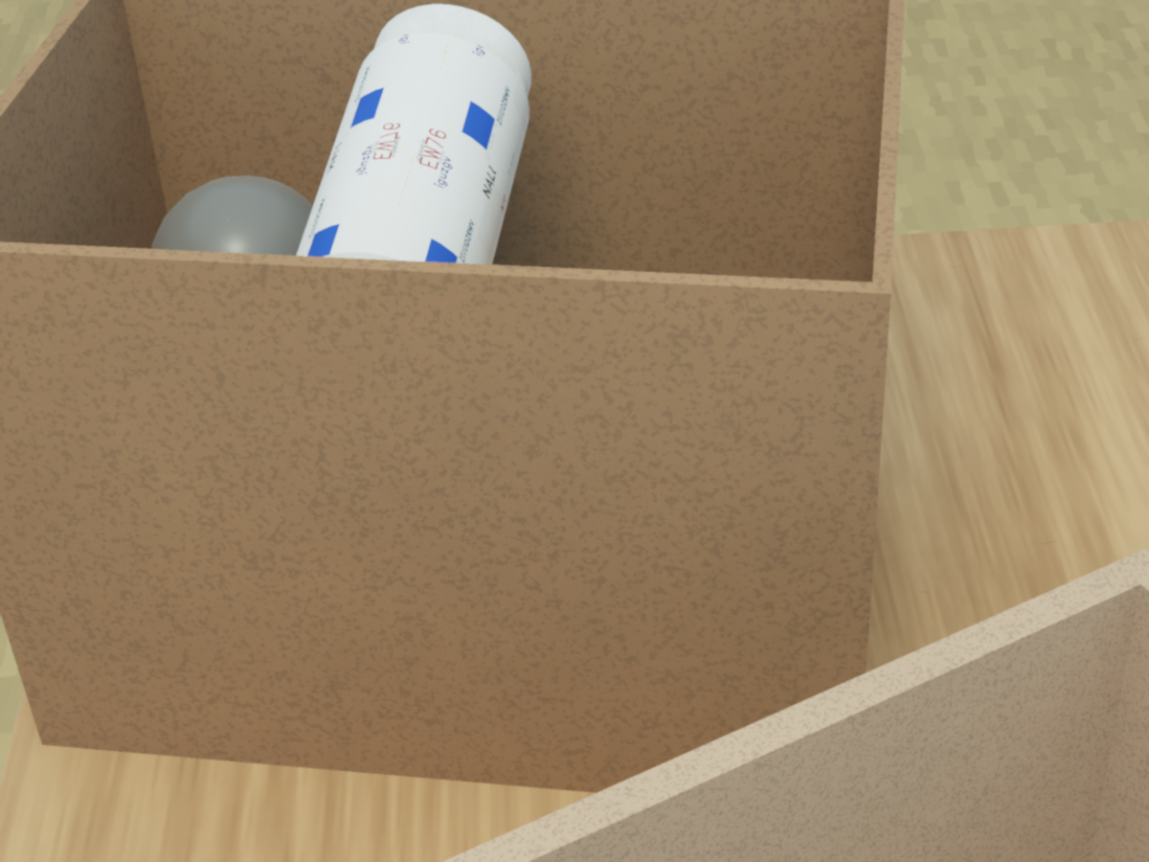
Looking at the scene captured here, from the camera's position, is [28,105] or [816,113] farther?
[816,113]

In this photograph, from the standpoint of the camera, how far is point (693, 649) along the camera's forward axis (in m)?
0.640

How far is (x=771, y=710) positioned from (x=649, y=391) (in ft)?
0.450

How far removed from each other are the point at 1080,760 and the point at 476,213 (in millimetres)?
253

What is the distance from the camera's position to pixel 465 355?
578 millimetres

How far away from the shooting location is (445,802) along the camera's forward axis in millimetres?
692

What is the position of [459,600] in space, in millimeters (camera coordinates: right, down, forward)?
(-38, 56, 642)

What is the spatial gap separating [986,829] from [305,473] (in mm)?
235

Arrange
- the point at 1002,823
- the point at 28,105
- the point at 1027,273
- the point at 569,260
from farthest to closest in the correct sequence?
1. the point at 1027,273
2. the point at 569,260
3. the point at 28,105
4. the point at 1002,823

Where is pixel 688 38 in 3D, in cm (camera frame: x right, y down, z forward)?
(4.2, -14.5, 71.8)

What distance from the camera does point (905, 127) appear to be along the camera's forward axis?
8.899 feet

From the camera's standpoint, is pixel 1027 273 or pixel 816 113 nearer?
pixel 816 113

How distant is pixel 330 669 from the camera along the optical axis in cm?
67.3

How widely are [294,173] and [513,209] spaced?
90mm

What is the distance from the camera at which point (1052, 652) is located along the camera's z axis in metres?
0.515

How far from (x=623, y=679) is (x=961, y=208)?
6.521 feet

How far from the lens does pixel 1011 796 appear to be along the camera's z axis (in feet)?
1.789

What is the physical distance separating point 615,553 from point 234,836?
0.181 metres

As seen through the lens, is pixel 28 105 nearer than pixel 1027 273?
Yes

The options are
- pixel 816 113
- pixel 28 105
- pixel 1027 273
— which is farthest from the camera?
pixel 1027 273

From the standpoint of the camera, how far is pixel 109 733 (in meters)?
0.712

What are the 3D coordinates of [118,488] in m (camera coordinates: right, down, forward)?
(-0.149, 0.019, 0.634)

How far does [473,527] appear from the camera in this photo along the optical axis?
2.036 ft
